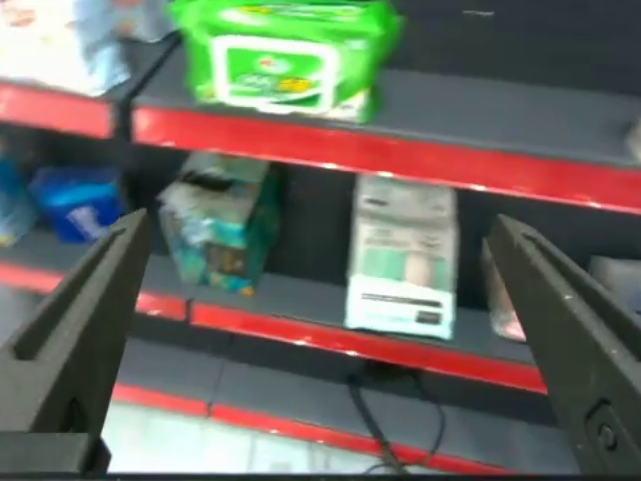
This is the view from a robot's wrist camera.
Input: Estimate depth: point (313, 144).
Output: 45.9cm.
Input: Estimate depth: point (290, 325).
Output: 78.1cm.
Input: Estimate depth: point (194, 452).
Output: 112.2cm.
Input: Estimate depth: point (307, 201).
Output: 88.7cm.
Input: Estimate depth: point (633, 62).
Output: 56.8cm.
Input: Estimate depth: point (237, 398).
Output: 108.2cm.
